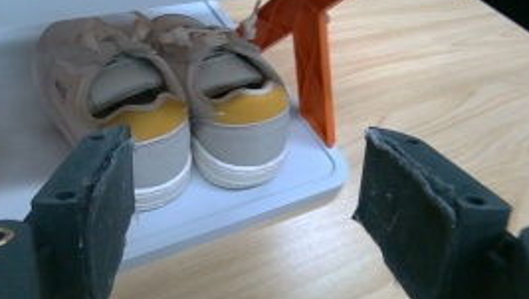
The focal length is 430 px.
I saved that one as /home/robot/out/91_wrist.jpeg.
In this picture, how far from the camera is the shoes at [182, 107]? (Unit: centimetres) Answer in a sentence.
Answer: Relative to the camera, the shoes at [182, 107] sit at a depth of 22.6 centimeters.
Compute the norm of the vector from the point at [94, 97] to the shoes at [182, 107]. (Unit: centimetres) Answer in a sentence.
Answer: The segment joining the point at [94, 97] and the shoes at [182, 107] has a length of 4.9 centimeters.
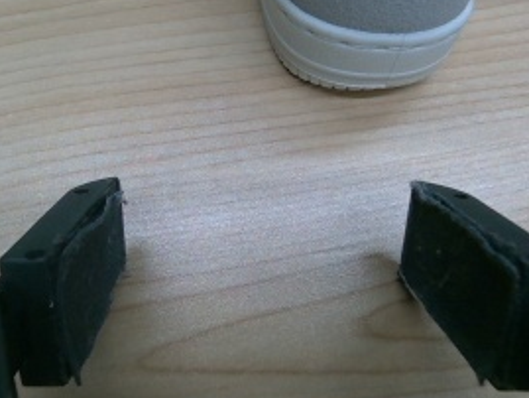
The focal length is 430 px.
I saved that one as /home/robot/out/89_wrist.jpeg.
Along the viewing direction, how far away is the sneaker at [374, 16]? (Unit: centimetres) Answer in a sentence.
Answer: The sneaker at [374, 16] is at a depth of 11.1 centimeters.
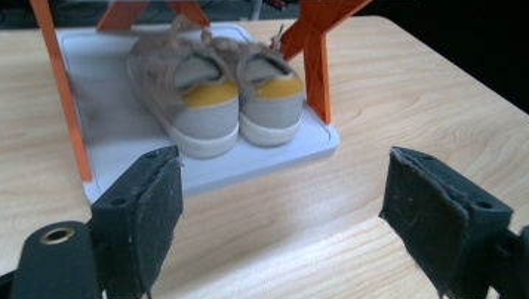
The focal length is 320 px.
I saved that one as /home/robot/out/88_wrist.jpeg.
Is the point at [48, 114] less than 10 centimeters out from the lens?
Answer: No
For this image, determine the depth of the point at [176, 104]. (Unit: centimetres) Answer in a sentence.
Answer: Seen from the camera, the point at [176, 104] lies at a depth of 24.9 centimeters.
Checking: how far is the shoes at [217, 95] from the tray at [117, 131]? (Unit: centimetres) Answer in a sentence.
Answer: distance from the shoes at [217, 95] to the tray at [117, 131] is roughly 10.2 centimeters
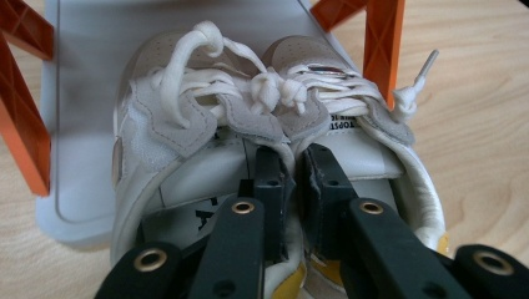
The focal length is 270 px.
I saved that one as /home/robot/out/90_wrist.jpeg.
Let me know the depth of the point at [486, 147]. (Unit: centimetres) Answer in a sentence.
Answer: The point at [486, 147] has a depth from the camera of 23.1 centimeters.
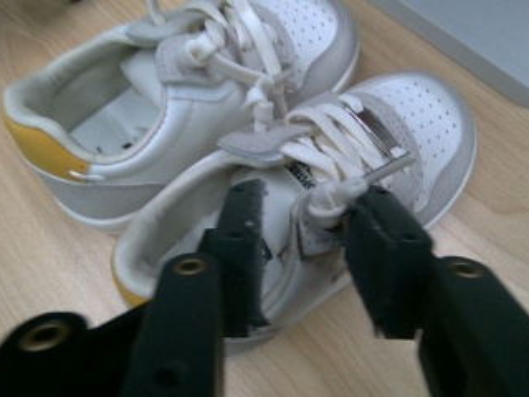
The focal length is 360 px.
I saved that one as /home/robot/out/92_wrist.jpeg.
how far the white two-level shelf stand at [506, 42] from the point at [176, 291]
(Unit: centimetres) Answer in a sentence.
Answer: Measured point to point, the white two-level shelf stand at [506, 42] and the point at [176, 291] are 21.5 centimeters apart.
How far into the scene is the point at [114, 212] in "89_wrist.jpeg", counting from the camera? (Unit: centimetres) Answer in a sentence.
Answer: The point at [114, 212] in "89_wrist.jpeg" is at a depth of 8.3 centimeters.
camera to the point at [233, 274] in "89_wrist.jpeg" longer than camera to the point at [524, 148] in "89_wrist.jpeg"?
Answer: No
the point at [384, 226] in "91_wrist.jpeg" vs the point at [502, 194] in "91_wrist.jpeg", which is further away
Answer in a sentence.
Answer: Checking the point at [384, 226] in "91_wrist.jpeg" against the point at [502, 194] in "91_wrist.jpeg", the farther from the camera turns out to be the point at [502, 194] in "91_wrist.jpeg".
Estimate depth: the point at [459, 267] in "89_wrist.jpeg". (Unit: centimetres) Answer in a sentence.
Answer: Measured from the camera, the point at [459, 267] in "89_wrist.jpeg" is 7.7 centimeters away.
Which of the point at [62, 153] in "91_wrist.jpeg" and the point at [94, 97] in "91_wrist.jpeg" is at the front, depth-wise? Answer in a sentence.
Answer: Between the point at [94, 97] in "91_wrist.jpeg" and the point at [62, 153] in "91_wrist.jpeg", the nearer to the camera turns out to be the point at [94, 97] in "91_wrist.jpeg".
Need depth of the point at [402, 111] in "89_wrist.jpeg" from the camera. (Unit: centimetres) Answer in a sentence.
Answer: In camera coordinates, the point at [402, 111] in "89_wrist.jpeg" has a depth of 13.3 centimeters.
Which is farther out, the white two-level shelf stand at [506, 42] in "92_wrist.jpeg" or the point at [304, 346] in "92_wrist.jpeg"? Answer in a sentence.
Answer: For the white two-level shelf stand at [506, 42] in "92_wrist.jpeg" versus the point at [304, 346] in "92_wrist.jpeg", the deeper object is the white two-level shelf stand at [506, 42] in "92_wrist.jpeg".
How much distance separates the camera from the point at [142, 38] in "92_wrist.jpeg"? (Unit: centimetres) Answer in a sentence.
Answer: Looking through the camera, the point at [142, 38] in "92_wrist.jpeg" is about 13.1 centimeters away.
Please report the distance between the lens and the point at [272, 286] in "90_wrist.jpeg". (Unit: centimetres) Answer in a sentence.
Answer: From the look of it, the point at [272, 286] in "90_wrist.jpeg" is 8.2 centimeters from the camera.
